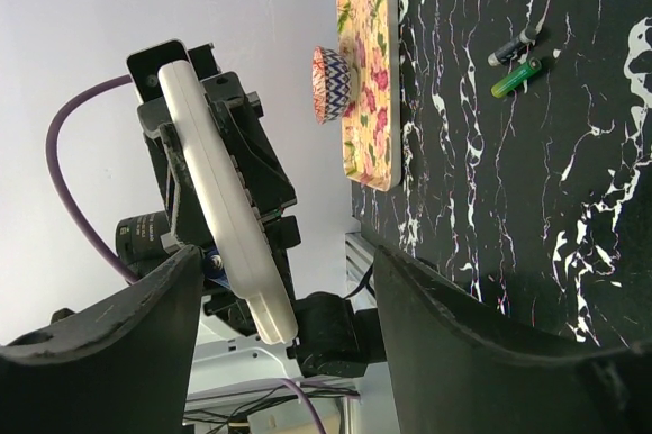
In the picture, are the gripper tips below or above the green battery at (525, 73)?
below

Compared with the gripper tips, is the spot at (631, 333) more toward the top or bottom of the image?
bottom

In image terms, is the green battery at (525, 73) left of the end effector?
no

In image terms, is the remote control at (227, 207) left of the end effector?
yes

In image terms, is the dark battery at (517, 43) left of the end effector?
no

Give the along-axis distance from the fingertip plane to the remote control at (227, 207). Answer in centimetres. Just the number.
2.3

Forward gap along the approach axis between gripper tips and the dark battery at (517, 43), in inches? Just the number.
7.4

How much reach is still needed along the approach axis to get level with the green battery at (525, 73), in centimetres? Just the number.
16.9

